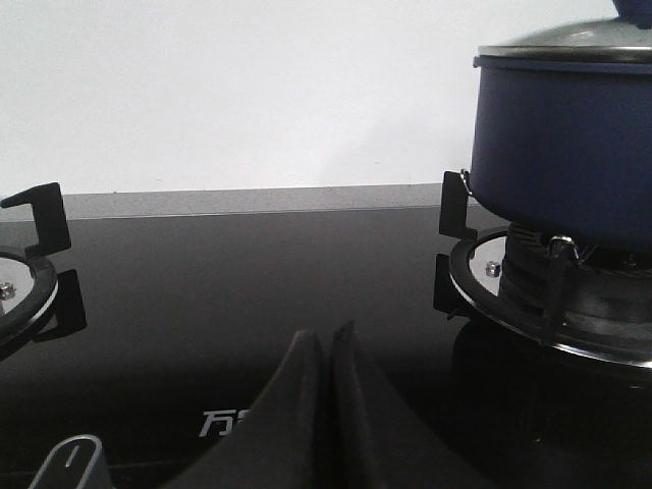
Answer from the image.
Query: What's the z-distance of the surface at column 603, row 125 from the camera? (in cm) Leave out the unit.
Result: 22.2
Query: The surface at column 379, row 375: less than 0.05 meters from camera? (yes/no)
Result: no
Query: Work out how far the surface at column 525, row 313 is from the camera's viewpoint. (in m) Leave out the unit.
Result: 0.285
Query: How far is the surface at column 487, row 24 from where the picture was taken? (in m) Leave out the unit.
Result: 0.518
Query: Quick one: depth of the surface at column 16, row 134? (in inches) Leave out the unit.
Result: 20.0
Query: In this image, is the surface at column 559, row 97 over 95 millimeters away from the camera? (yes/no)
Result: yes
